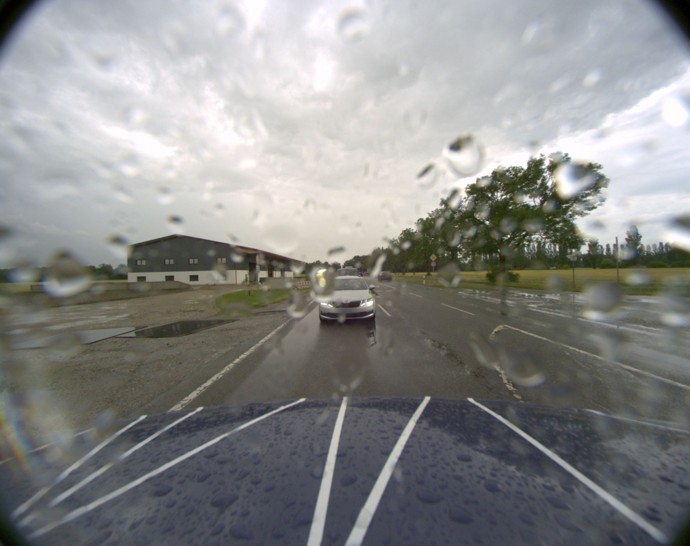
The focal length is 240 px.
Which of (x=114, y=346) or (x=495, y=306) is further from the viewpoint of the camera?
(x=495, y=306)

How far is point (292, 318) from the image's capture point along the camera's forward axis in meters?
9.17

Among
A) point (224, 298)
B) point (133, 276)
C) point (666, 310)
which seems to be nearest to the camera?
point (666, 310)

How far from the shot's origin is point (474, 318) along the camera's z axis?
8.17 metres

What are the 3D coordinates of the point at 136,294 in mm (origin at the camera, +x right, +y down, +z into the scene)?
(-25989, 2307, 29938)

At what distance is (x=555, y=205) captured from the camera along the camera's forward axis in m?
23.1

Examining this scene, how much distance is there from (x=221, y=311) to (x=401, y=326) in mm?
11161

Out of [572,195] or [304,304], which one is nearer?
[304,304]

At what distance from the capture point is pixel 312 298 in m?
17.0

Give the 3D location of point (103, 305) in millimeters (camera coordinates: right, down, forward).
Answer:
(-19830, 2452, 19829)

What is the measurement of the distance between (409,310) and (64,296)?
42.3 m

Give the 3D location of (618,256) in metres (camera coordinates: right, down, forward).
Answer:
(17.65, -1.24, 15.72)

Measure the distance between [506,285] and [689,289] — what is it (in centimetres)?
1050

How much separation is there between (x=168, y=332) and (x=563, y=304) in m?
16.9

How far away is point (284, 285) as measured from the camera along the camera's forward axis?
116ft

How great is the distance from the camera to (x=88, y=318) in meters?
13.9

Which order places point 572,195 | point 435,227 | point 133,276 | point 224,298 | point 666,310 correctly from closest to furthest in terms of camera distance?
point 666,310 < point 224,298 < point 572,195 < point 435,227 < point 133,276

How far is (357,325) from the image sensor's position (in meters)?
7.52

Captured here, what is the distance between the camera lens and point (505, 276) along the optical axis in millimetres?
26449

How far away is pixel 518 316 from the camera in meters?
8.61

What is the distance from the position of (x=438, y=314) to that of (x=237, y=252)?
4977 cm

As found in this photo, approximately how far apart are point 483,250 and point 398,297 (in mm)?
19513

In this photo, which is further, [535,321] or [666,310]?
[666,310]
